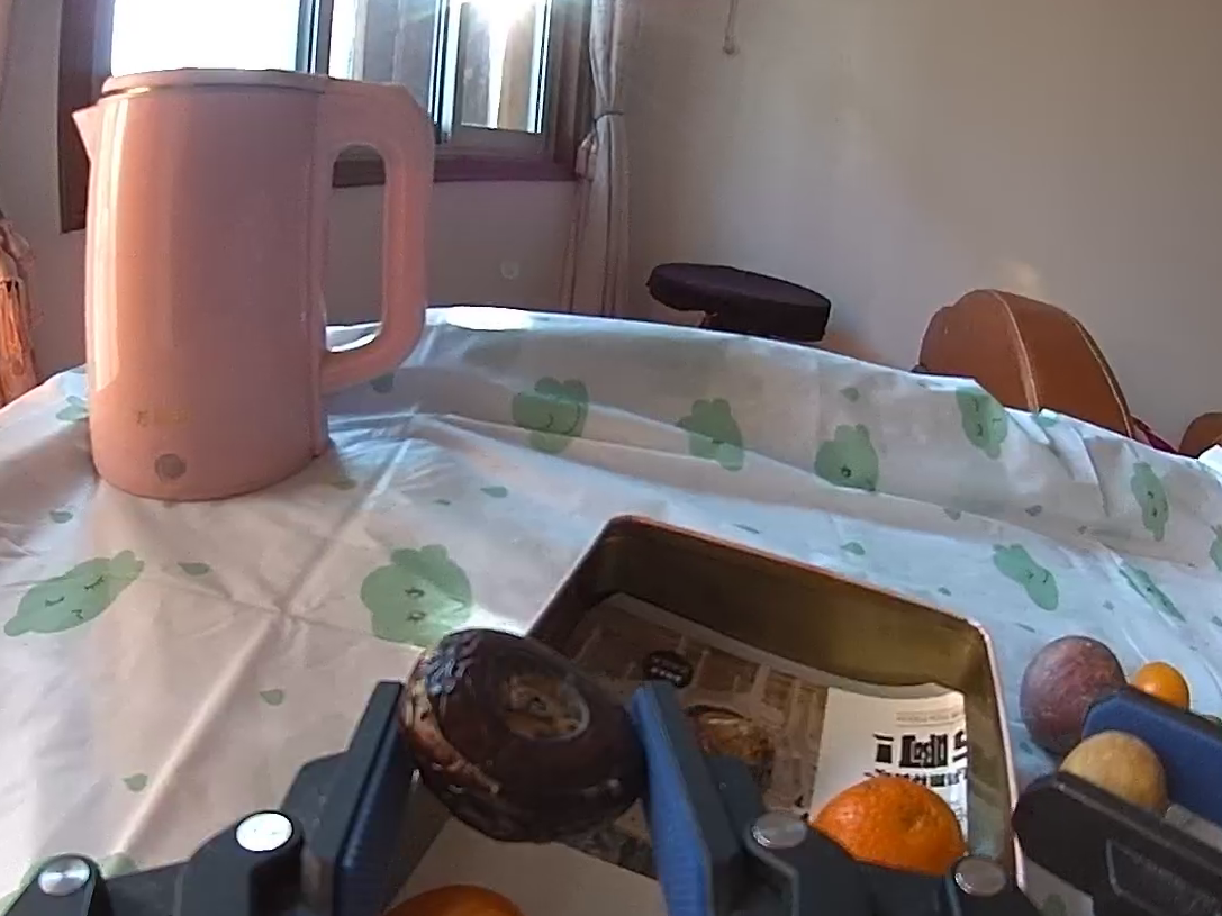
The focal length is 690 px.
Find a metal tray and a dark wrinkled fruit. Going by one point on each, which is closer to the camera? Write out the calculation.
Metal tray: pixel (788, 576), depth ~ 23.2 cm
Dark wrinkled fruit: pixel (526, 750), depth ~ 9.8 cm
Compare the depths: 9.8 < 23.2
Closer to the camera: dark wrinkled fruit
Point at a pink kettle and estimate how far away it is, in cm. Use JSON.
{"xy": [240, 289], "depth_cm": 29.4}
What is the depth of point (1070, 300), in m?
1.779
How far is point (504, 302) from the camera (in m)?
2.011
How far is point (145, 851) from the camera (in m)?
0.155
